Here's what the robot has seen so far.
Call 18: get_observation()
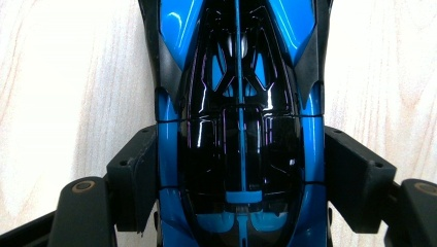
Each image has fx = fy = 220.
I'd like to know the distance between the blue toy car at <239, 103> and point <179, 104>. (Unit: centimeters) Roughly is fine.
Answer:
2 cm
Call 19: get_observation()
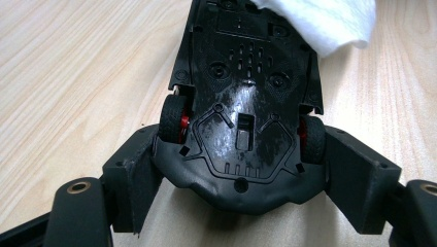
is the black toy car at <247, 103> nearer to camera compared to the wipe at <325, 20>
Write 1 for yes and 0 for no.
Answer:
1
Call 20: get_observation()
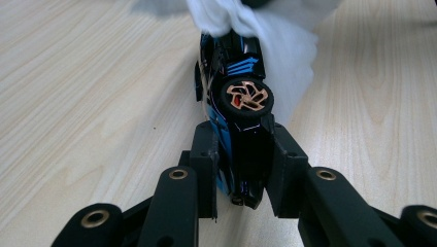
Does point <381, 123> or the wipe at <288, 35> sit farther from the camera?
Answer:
point <381, 123>
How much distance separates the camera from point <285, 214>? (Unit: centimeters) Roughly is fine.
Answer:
8 cm
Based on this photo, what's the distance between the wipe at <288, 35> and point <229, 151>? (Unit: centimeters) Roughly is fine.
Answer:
6 cm
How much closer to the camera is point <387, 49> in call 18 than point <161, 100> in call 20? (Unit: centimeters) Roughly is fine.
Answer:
7 cm
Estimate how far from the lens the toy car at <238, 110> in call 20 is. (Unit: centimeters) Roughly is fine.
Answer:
8 cm
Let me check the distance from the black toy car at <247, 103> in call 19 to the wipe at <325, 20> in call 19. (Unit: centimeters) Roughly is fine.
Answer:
7 cm
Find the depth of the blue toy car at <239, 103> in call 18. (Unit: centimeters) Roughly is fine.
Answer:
7 cm
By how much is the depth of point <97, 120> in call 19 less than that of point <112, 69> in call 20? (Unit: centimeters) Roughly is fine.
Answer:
6 cm
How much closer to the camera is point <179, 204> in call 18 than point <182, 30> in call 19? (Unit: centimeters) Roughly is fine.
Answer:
10 cm
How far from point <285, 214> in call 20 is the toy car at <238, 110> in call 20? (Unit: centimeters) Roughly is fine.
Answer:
4 cm
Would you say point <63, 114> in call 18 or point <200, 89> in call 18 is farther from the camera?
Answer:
point <63, 114> in call 18
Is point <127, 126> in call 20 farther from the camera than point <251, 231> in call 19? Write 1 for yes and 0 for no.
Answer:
1
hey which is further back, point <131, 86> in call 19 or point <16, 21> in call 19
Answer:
point <16, 21> in call 19
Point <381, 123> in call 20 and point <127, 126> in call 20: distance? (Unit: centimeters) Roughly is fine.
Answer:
18 cm
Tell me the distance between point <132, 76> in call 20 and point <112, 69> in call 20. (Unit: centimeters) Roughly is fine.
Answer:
2 cm
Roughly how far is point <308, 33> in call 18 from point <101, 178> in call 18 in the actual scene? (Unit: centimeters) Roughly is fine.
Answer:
8 cm
